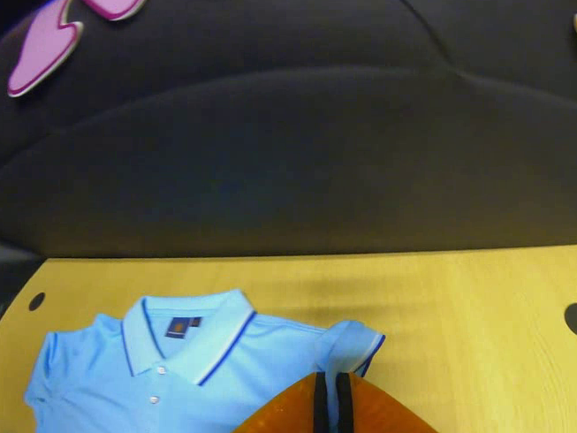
Relative to the camera, the point at (190, 397) is deeper than the point at (428, 73) by 3 cm.
Out of the point at (288, 174) and the point at (291, 288), the one further from the camera is the point at (291, 288).
The point at (391, 151) sits 23 cm from the camera.
The estimated depth of the point at (476, 354) from the camera is 19 cm.
